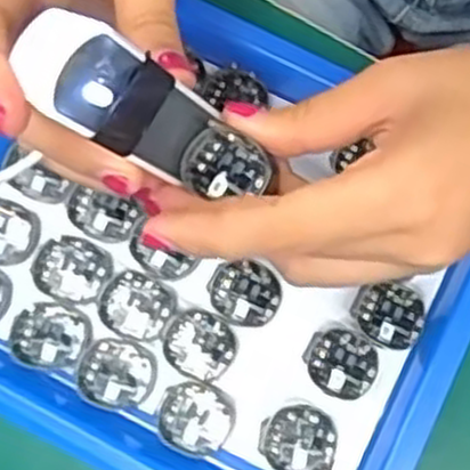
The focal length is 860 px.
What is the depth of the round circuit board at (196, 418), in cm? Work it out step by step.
Opposite edges: (157, 418), (235, 418)
True span: about 2.9 cm
Span in pixels = 235 - 157 = 78 px
Distance from the camera = focal length * true span / span in pixels = 860 * 2.9 / 78 = 32.0 cm
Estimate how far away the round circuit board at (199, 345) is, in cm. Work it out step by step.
Opposite edges: (162, 345), (237, 345)
True span: about 2.9 cm
Span in pixels = 237 - 162 = 75 px
Distance from the camera = focal length * true span / span in pixels = 860 * 2.9 / 75 = 33.3 cm
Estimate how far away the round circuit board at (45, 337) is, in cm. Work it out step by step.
Opposite edges: (9, 337), (90, 336)
True span: about 3.1 cm
Span in pixels = sqrt((90 - 9)^2 + (337 - 336)^2) = 81 px
Distance from the camera = focal length * true span / span in pixels = 860 * 3.1 / 81 = 32.9 cm
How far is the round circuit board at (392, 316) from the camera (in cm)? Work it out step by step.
Opposite edges: (350, 314), (425, 314)
True span: about 3.0 cm
Span in pixels = 425 - 350 = 75 px
Distance from the camera = focal length * true span / span in pixels = 860 * 3.0 / 75 = 34.4 cm
